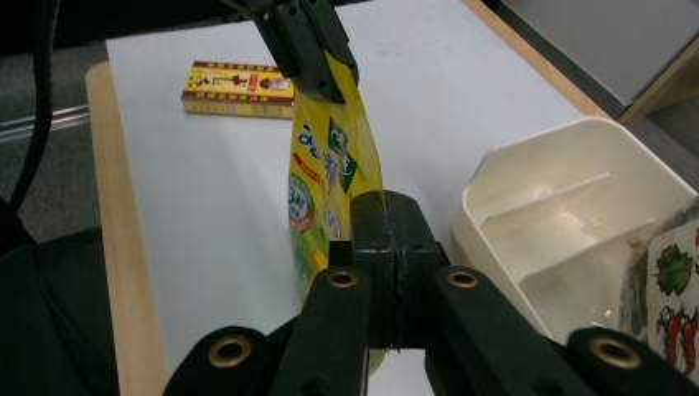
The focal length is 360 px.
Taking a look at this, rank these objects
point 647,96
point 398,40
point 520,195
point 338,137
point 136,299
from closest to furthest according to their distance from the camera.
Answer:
point 338,137, point 136,299, point 520,195, point 398,40, point 647,96

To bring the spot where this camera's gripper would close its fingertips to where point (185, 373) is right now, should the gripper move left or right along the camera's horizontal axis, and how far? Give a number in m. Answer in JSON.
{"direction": "left", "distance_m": 0.033}

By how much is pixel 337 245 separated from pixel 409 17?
51.2 cm

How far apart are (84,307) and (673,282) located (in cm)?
48.8

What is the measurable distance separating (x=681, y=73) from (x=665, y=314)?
1386 millimetres

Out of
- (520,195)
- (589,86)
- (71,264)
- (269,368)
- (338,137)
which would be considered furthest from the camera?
(589,86)

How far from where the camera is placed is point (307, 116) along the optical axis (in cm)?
17.7

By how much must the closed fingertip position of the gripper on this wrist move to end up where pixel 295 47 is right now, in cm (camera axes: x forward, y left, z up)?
(2.0, 2.8, 6.4)

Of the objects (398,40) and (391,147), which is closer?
(391,147)

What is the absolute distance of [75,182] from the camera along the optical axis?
105.0 cm

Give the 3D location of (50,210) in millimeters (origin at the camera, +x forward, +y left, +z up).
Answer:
(994, 834, -33)

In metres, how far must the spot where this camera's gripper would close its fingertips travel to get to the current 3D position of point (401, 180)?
0.25

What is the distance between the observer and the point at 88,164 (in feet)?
3.57

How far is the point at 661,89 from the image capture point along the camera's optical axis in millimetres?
1201

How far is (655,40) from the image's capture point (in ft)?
3.70

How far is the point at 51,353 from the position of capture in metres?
0.33

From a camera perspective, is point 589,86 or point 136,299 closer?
point 136,299

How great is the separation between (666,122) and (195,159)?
1.70 metres

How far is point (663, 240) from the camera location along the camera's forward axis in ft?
0.77

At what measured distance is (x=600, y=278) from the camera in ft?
1.02

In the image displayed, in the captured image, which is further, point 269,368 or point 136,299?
point 136,299

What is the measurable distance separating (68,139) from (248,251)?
1178mm

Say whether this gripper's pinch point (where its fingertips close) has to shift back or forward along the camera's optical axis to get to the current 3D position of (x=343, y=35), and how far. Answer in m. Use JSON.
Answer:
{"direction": "forward", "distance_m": 0.026}

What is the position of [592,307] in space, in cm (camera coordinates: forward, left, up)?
(29.6, -20.4, -9.1)

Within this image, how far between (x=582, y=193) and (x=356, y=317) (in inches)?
12.90

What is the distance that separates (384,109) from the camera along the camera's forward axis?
1.338ft

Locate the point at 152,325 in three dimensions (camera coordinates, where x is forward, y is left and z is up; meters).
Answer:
(0.270, 0.148, -0.097)
